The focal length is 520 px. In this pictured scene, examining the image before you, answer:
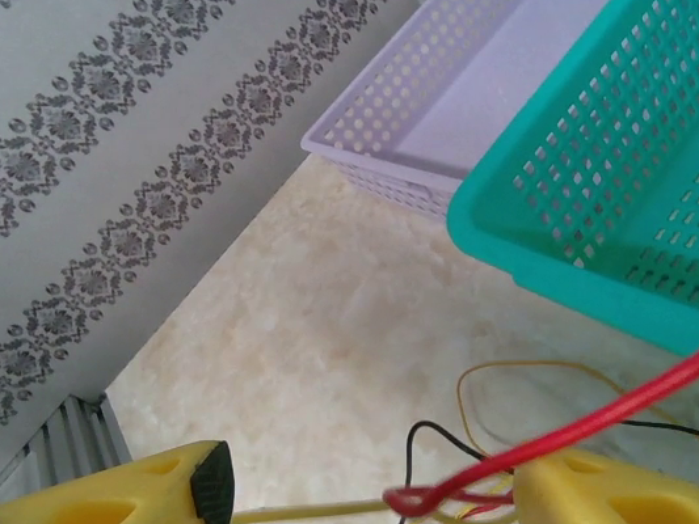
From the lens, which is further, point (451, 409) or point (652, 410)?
point (451, 409)

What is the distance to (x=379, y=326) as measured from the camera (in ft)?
1.288

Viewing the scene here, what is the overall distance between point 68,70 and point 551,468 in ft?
1.993

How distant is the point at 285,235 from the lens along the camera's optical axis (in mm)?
556

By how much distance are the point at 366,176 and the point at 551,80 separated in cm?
18.3

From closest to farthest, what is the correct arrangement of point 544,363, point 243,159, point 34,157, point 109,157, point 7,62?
point 544,363 < point 7,62 < point 34,157 < point 109,157 < point 243,159

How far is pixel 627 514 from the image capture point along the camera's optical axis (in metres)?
0.069

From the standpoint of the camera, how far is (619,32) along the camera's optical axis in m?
0.279

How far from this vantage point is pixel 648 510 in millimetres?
69

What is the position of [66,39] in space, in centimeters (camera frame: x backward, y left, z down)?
(-53.3, 28.6, -22.5)

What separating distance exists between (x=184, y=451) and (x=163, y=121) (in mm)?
584

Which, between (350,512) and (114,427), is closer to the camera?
(350,512)

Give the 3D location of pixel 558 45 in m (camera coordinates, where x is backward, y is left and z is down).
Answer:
(-0.471, -0.193, -0.201)

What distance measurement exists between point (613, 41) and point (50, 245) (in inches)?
22.38

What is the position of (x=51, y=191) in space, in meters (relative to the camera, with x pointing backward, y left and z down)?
(-0.562, 0.318, -0.075)

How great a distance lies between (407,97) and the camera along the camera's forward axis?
514 mm

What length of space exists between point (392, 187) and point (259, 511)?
25.5 centimetres

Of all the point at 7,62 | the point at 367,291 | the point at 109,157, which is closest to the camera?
the point at 367,291

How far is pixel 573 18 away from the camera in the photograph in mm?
481

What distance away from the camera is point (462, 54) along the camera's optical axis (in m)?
0.534

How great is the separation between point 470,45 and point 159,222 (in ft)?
1.343

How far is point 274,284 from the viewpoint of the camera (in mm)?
512

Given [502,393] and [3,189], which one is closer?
[502,393]
